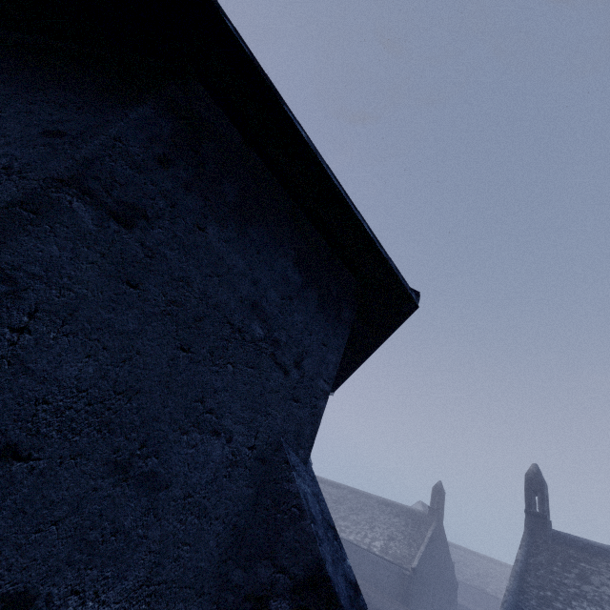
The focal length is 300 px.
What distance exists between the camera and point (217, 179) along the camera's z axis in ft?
8.74

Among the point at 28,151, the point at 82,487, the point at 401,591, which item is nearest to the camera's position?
the point at 82,487

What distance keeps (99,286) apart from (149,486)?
133cm

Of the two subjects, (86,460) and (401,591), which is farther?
(401,591)

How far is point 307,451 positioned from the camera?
9.96 ft

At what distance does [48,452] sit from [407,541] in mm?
45328

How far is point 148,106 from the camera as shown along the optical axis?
229 centimetres

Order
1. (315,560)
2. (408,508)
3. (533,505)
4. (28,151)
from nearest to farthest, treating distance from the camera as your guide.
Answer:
1. (28,151)
2. (315,560)
3. (533,505)
4. (408,508)

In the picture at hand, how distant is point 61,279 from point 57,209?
43 cm

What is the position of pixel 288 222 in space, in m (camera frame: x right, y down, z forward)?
(-0.18, -0.88, 3.25)

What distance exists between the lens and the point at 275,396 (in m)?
2.83

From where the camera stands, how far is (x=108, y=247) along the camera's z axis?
1.98 metres

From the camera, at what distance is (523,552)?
64.2ft

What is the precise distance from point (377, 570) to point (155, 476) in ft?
143

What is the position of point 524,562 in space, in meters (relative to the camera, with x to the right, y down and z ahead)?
(13.66, 16.03, 18.97)

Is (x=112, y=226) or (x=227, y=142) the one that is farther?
(x=227, y=142)

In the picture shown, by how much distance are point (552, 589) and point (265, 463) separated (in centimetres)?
2515

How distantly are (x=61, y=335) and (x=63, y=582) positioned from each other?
1322 millimetres

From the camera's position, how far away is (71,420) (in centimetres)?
174

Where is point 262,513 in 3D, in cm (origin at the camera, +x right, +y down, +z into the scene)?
(-34, 168, 247)

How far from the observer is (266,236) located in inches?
118

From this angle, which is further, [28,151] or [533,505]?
[533,505]

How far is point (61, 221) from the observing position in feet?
5.97
